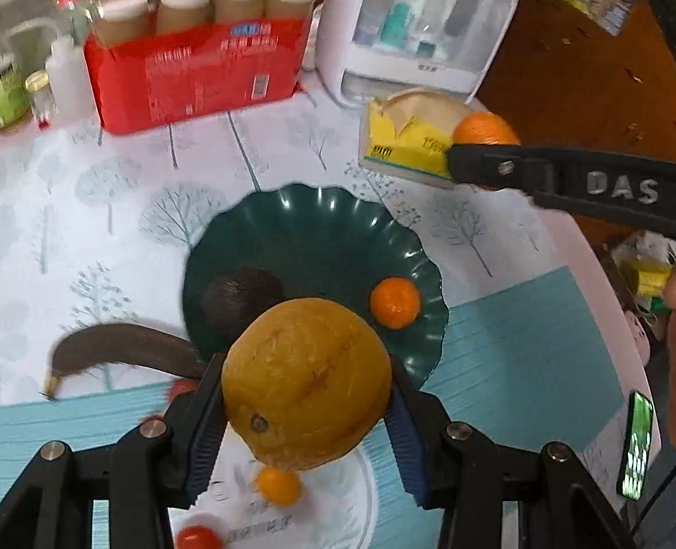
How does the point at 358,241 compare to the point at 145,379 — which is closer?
the point at 145,379

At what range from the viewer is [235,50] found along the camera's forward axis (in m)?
0.34

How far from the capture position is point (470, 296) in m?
0.38

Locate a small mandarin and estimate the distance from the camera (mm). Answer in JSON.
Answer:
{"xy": [395, 303], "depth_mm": 302}

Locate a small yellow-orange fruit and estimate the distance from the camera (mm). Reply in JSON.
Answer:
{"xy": [279, 484], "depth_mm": 216}

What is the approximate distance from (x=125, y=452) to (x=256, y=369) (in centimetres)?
4.0

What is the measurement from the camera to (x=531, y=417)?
0.32 meters

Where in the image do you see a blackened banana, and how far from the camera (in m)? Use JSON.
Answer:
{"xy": [120, 351], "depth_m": 0.231}

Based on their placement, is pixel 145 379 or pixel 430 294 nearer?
pixel 145 379

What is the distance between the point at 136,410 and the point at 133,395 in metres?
0.01

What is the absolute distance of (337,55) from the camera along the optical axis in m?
0.42

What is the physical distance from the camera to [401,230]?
14.28 inches

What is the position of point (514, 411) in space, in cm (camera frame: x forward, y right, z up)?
(31.8, 18.8, -14.2)

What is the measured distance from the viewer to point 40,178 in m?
0.31

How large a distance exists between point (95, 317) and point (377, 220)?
294 mm

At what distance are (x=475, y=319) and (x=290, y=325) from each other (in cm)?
31.8

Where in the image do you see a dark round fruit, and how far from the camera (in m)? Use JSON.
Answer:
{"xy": [239, 292], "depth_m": 0.248}

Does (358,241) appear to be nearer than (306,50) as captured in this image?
Yes

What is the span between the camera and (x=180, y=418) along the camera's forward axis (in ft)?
0.26

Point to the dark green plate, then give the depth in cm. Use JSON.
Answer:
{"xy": [321, 224], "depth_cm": 36.1}

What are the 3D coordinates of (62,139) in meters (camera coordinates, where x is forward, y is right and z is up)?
(0.349, -0.373, 0.189)

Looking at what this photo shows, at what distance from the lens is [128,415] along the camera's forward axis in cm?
23.2

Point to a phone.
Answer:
(637,442)
